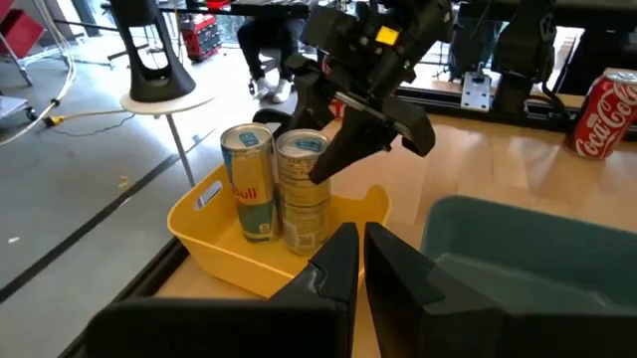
Q: Which one is closer to the lens, the surface at x=108, y=38 or the surface at x=499, y=174, in this image? Tell me briefly.
A: I'd say the surface at x=499, y=174.
Q: how far between the surface at x=499, y=174 and the surface at x=555, y=146
Tell me briefly.
A: I get 0.145 m.
Q: Please estimate how far the surface at x=229, y=116 lies from the surface at x=160, y=324. Tell me briefly.
A: It's about 2.731 m.
